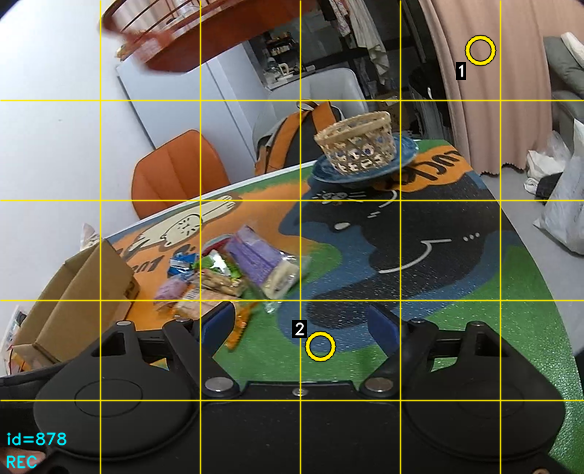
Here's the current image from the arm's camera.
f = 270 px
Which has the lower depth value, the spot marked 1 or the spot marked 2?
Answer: the spot marked 2
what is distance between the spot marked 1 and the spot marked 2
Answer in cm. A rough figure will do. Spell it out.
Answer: one hundred sixty-four centimetres
